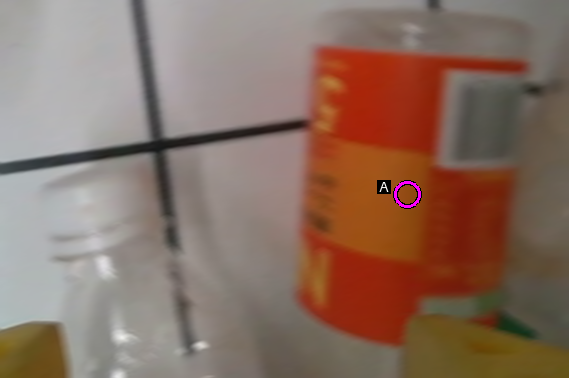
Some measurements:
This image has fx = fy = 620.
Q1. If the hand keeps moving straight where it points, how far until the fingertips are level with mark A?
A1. Approx. 2.4 inches

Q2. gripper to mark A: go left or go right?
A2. Right

